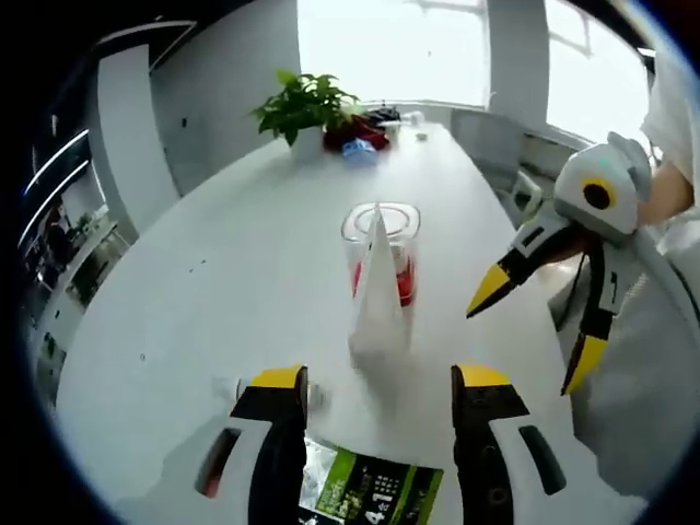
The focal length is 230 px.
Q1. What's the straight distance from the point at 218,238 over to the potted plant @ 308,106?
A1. 19.8 inches

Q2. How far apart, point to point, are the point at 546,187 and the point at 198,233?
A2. 93.6 inches

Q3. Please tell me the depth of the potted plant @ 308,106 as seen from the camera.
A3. 23.2 inches

